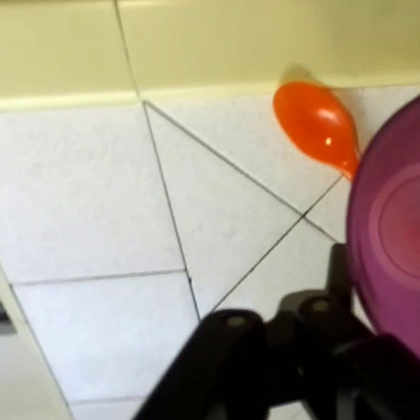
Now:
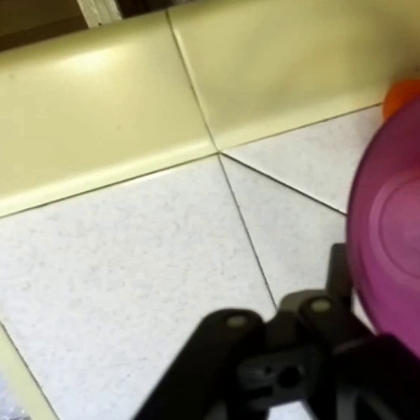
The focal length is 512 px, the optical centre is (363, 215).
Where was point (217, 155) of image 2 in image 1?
[141, 102]
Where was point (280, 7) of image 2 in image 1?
[202, 3]
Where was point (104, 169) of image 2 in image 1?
[51, 95]
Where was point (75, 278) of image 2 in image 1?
[22, 168]
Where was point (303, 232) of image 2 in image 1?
[203, 173]
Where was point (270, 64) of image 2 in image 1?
[189, 45]
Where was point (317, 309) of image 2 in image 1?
on the gripper
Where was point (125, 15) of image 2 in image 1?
out of view
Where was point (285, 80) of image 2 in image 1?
[200, 59]
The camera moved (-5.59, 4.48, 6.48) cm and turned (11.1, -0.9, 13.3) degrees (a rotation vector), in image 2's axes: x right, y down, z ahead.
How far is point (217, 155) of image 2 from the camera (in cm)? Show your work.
In image 1: (141, 102)
Lens distortion: small
Corrected for the turn = (141, 102) rotated by (-11.1, 0.9, -13.3) degrees = (145, 254)
Disparity in y = 254 - 155 = 99 px
Pixels from centre = 254 - 215 = 39 px
Depth = (focal length · move down - pixels from centre · move ahead) / disparity = (512 · 4.48 - 39 · 6.48) / 99 = (2293.76 - 252.72) / 99 = 2041.04 / 99 = 20.6 cm
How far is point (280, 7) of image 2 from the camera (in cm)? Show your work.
In image 1: (202, 3)
Lens distortion: small
Corrected for the turn = (202, 3) rotated by (-11.1, 0.9, -13.3) degrees = (188, 150)
Disparity in y = 150 - 7 = 143 px
Pixels from centre = 150 - 215 = -65 px
Depth = (focal length · move down - pixels from centre · move ahead) / disparity = (512 · 4.48 - (-65) · 6.48) / 143 = (2293.76 - (-421.2)) / 143 = 2714.96 / 143 = 19.0 cm
